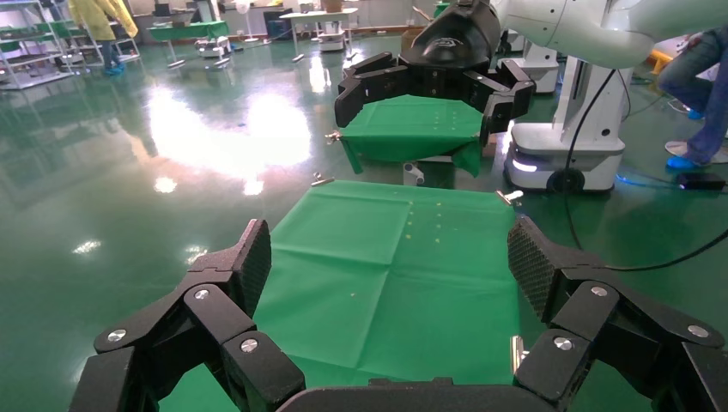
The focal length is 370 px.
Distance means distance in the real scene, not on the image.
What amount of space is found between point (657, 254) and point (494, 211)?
1.006 m

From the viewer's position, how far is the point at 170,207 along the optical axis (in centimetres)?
212.9

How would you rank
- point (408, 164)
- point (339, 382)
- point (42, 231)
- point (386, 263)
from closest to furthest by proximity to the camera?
point (339, 382), point (386, 263), point (408, 164), point (42, 231)

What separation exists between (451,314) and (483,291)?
0.289 ft

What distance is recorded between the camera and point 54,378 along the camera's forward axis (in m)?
1.254

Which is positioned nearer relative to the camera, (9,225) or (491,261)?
(491,261)

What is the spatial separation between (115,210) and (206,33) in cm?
410.3

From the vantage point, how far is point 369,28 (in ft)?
19.244

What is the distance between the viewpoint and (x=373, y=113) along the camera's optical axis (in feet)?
5.025

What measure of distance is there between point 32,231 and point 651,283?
9.328 feet

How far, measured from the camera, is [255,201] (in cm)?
218.0

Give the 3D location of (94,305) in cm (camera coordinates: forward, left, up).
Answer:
(153.1, 111.8, -39.2)

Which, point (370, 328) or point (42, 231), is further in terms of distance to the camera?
point (42, 231)

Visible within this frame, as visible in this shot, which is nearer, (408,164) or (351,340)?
(351,340)

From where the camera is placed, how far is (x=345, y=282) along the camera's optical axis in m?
0.746

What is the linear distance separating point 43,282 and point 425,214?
1.745m

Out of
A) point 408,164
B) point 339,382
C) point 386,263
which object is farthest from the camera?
point 408,164

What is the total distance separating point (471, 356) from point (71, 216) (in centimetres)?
232.6

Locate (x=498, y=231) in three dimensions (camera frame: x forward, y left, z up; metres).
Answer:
(0.860, -0.307, -0.048)

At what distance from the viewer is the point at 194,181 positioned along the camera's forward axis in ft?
7.781

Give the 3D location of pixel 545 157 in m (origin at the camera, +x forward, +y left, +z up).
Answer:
(1.776, -0.862, 0.254)

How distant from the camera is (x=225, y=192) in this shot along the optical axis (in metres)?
2.253

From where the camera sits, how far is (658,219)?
165.8 centimetres
